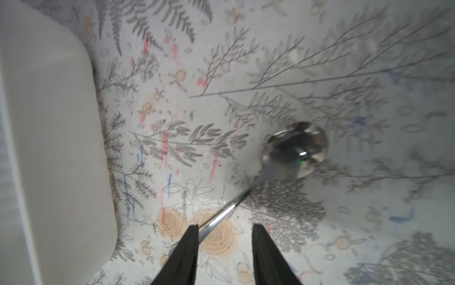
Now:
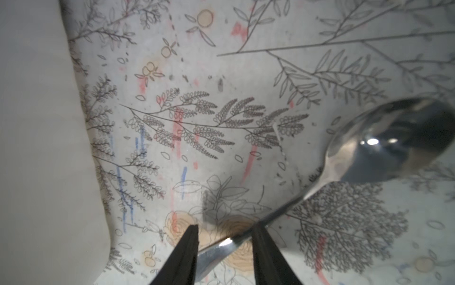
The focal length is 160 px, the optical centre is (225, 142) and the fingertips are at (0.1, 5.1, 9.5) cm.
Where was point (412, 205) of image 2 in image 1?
[325, 196]
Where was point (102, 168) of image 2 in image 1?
[114, 176]
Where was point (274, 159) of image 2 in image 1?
[229, 165]
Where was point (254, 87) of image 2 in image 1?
[213, 116]
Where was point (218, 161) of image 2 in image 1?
[192, 168]
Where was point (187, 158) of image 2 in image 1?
[172, 167]
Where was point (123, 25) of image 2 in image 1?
[130, 80]
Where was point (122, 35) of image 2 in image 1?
[129, 86]
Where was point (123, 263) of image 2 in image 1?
[126, 252]
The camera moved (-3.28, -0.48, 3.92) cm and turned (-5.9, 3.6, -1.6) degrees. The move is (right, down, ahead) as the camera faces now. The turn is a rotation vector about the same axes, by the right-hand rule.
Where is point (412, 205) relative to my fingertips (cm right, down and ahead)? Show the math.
Same point in image 1: (325, 196)
Lens distortion: small
Corrected for the turn = (325, 196) rotated by (5.9, -3.6, 1.6) degrees = (308, 179)
Parallax in x = 308 - 412 = -104 px
Pixels from centre = 308 - 225 = 83 px
Depth = (focal length * move right - pixels from centre * move ahead) / parallax = (160 * (-3.28) - 83 * 3.92) / (-104) = (-524.8 - 325.36) / (-104) = -850.16 / (-104) = 8.2 cm
Right of the camera ≈ 9.6 cm
Down from the camera ≈ 3.0 cm
From the fingertips = (right, down, depth) - fingertips = (9.6, 3.0, 8.2) - (0.1, 5.1, 9.5) = (9.5, -2.1, -1.3) cm
Between the fingers? no
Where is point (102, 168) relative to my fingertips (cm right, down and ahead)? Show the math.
Same point in image 1: (114, 176)
Lens distortion: small
Corrected for the turn = (114, 176) rotated by (5.9, -3.6, 1.6) degrees = (100, 157)
Parallax in y = 157 - 168 = -11 px
Pixels from centre = 157 - 142 = 15 px
Depth = (focal length * move down - pixels from centre * move ahead) / parallax = (160 * (-0.48) - 15 * 3.92) / (-11) = (-76.8 - 58.8) / (-11) = -135.6 / (-11) = 12.3 cm
Right of the camera = (x - centre x) * depth / focal length = (102 - 225) * 12.3 / 160 = -9.5 cm
Down from the camera = (y - centre y) * depth / focal length = (168 - 142) * 12.3 / 160 = 2.0 cm
From the fingertips = (right, down, depth) - fingertips = (-9.5, 2.0, 12.3) - (0.1, 5.1, 9.5) = (-9.6, -3.1, 2.8) cm
Between the fingers? no
